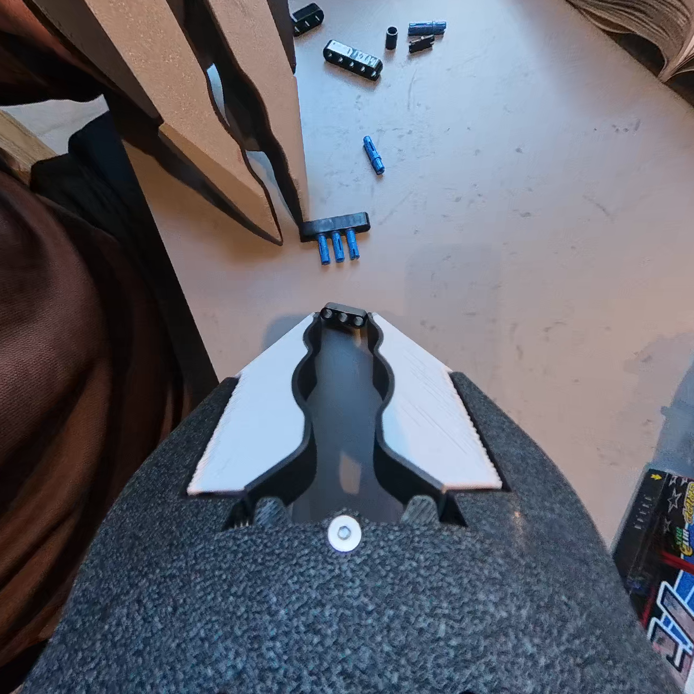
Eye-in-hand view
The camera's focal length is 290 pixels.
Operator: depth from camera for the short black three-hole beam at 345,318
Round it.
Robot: I'd say 6 in.
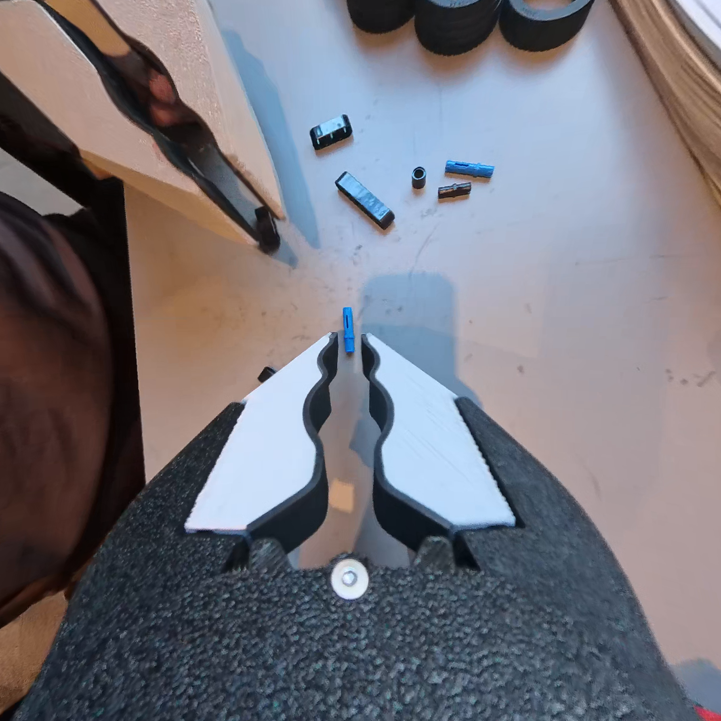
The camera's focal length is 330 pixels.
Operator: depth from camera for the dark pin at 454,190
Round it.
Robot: I'd say 7 in.
